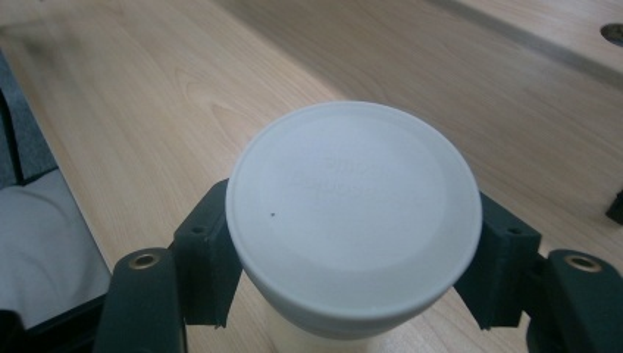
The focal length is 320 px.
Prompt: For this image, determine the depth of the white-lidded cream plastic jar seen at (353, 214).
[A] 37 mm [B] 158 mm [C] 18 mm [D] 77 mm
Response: [D] 77 mm

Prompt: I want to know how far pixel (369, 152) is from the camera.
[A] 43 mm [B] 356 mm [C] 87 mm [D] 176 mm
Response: [C] 87 mm

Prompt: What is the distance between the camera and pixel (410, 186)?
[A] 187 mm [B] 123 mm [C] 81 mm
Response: [C] 81 mm

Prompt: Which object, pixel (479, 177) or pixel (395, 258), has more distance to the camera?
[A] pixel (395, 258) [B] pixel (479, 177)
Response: [B] pixel (479, 177)

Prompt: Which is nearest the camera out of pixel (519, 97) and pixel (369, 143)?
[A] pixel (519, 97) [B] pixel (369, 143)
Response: [B] pixel (369, 143)

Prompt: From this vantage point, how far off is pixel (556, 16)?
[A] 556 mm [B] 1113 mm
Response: [A] 556 mm

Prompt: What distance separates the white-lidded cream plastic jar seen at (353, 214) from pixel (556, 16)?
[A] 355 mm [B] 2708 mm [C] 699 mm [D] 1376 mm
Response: [C] 699 mm

